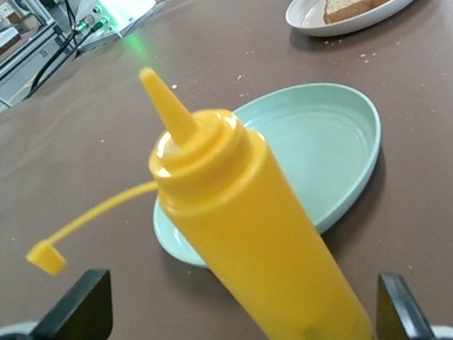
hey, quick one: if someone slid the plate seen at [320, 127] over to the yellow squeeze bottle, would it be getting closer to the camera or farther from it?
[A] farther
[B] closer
B
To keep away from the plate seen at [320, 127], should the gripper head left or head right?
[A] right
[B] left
B
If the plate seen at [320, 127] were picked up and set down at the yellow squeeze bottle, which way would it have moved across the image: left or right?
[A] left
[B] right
A
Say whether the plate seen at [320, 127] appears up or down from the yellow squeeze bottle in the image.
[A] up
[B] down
A
